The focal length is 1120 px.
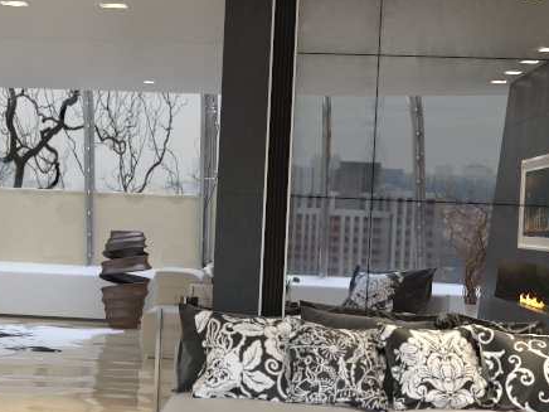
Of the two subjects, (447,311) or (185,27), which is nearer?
(447,311)

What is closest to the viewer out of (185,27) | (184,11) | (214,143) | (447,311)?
(447,311)

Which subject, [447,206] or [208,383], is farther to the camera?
[447,206]

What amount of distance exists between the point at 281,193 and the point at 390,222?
0.69m

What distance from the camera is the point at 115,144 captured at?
14.6m

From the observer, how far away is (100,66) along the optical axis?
1108 centimetres

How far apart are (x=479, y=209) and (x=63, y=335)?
696 centimetres

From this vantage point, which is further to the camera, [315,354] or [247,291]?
[247,291]

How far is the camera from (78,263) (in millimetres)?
15050

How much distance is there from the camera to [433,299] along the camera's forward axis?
692 cm

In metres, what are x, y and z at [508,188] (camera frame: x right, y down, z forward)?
(1.40, -0.10, 6.93)

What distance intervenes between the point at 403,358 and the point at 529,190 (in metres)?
1.43

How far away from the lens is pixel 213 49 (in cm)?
979

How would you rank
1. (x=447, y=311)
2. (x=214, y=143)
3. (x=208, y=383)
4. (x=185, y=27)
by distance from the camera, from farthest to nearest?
1. (x=214, y=143)
2. (x=185, y=27)
3. (x=447, y=311)
4. (x=208, y=383)

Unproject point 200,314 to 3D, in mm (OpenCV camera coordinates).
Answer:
(-421, 619, 6358)

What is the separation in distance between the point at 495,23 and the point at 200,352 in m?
2.67

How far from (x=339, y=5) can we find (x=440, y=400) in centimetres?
247

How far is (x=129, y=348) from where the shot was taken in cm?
1188

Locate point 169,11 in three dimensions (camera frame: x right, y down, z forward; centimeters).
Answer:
(-76, -139, 806)

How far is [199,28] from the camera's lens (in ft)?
28.6

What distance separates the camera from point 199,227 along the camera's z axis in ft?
48.9

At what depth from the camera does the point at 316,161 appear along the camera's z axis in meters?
6.94

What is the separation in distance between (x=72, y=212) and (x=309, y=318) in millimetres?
8762
